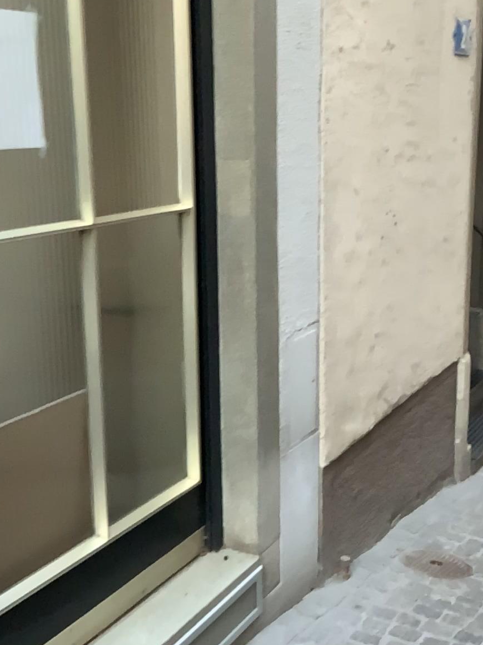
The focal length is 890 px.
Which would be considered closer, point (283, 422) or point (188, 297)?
point (188, 297)

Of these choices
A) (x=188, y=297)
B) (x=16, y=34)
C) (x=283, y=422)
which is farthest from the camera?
(x=283, y=422)

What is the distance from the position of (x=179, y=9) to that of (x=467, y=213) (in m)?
2.31

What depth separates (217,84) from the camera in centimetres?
253

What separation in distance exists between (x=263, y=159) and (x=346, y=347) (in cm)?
85

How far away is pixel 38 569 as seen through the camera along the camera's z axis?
7.50 ft

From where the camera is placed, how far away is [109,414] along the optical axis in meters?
2.80

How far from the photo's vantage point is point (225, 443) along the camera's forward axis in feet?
9.29

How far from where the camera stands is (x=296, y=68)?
2702 millimetres

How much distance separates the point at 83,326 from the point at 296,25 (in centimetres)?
113

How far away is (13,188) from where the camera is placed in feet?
7.32

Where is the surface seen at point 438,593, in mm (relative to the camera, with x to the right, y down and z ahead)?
(728, 1001, 3301)

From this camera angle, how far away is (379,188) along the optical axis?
337 centimetres

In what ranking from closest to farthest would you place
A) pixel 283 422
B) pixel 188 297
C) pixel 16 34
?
pixel 16 34 → pixel 188 297 → pixel 283 422

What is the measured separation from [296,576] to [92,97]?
68.7 inches

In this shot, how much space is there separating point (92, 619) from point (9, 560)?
366 millimetres

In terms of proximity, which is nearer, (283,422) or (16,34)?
(16,34)

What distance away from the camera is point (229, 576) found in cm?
278

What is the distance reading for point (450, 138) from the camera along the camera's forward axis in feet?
13.7

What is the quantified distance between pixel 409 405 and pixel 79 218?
2.17 meters

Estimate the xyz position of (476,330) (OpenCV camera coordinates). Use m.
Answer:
(1.23, 0.04, 4.67)

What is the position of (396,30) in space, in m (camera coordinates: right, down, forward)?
(0.60, -1.13, 3.41)
